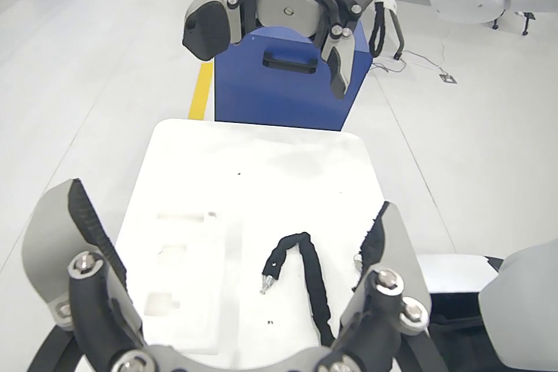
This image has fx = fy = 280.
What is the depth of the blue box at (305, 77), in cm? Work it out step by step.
Real size ≈ 40.8 cm
Edges: (215, 79), (364, 76)
Size in the image = √((364 - 215)² + (79 - 76)²) = 149 px
Depth = focal length × real size / size in the image = 280 × 40.8 / 149 = 76.7 cm
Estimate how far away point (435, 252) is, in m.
1.259
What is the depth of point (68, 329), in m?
0.078
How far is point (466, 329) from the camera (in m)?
0.755
